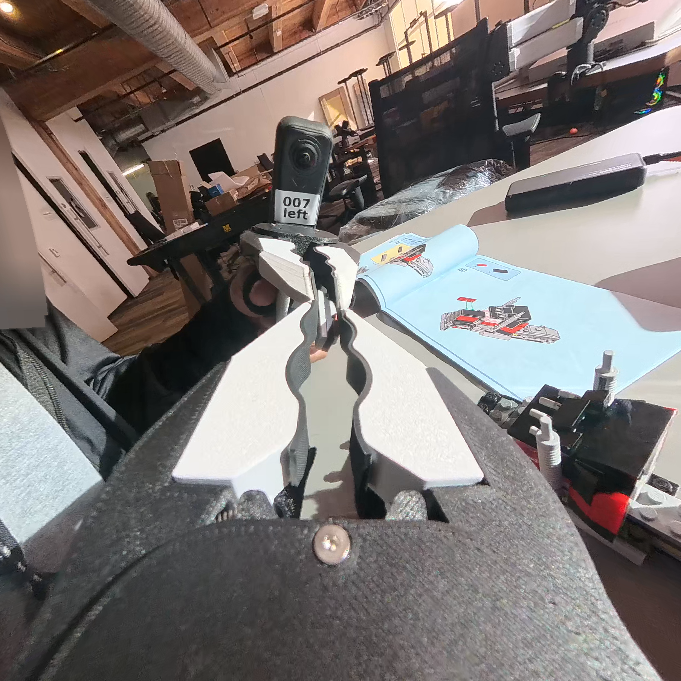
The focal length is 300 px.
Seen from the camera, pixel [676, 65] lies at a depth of 304 cm.
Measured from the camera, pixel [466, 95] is 108 cm away.
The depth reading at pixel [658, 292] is 22 cm.
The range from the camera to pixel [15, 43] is 333 cm.
